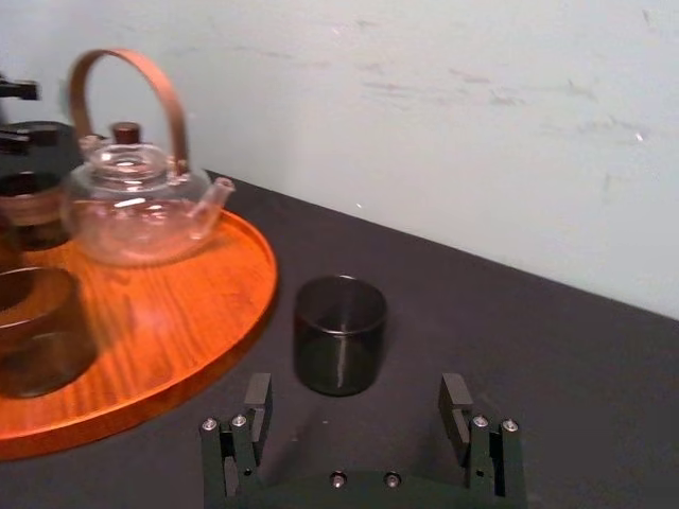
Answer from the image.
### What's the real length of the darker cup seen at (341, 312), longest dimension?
roughly 8.5 cm

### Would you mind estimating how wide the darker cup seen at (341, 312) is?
roughly 5.9 cm

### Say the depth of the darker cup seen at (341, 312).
roughly 32.5 cm

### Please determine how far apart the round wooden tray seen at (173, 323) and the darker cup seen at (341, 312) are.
roughly 13.4 cm

